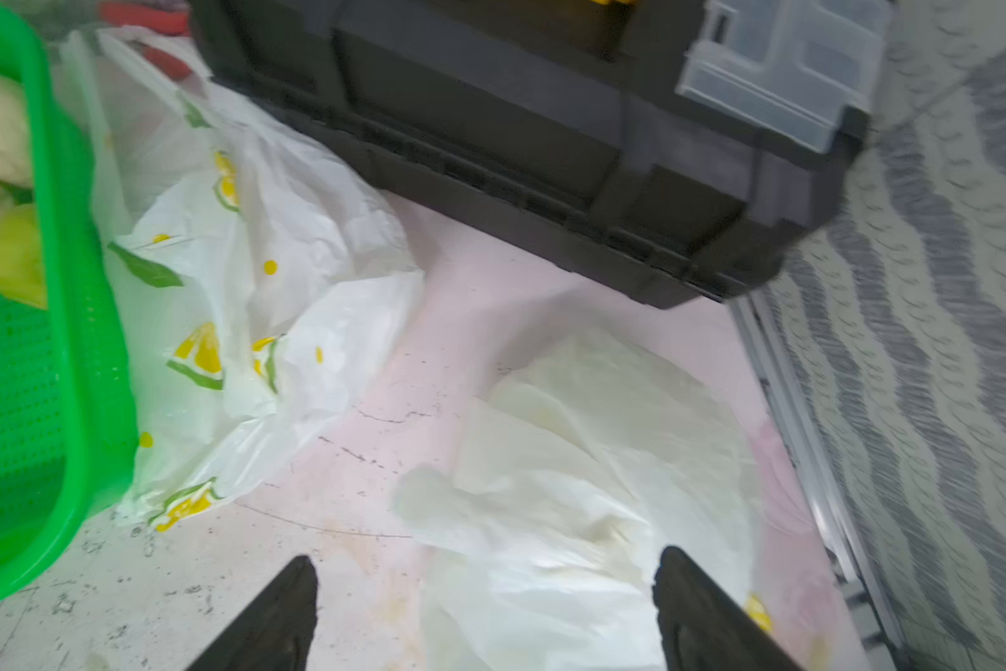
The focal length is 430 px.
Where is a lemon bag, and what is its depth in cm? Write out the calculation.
Location: (265, 275)
Endpoints: (110, 282), (407, 247)
Span in pixels = sqrt((407 - 110)**2 + (282 - 247)**2) = 299 px
Physical span ~ 21.9 cm
Distance from the camera = focal length * physical span / span in pixels = 430 * 21.9 / 299 = 31.5 cm
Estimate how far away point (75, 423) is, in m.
0.24
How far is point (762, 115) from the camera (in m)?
0.21
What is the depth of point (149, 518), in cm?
28.1
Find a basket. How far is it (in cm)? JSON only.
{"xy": [19, 374], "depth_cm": 32.9}
